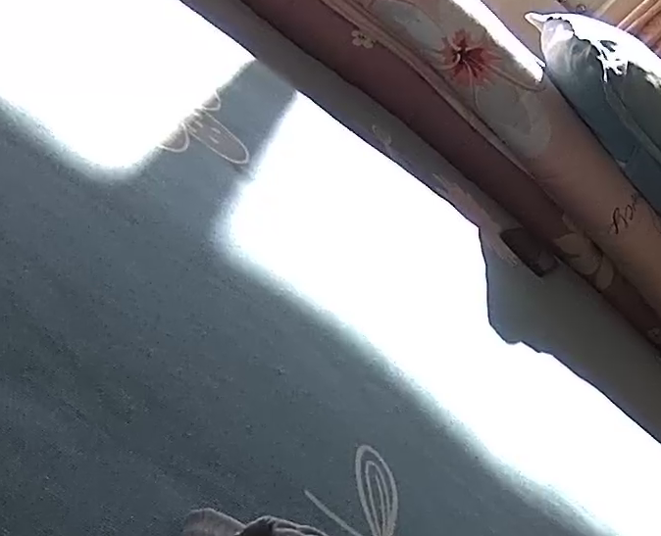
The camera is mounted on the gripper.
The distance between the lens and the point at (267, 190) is 52.6 cm.
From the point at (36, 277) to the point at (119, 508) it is 11.2 cm.
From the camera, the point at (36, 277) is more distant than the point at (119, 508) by 5.9 cm.
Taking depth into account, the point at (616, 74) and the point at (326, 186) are 56.6 cm apart.
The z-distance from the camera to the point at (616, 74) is 95.1 cm.
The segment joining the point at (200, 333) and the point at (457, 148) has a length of 75.3 cm.
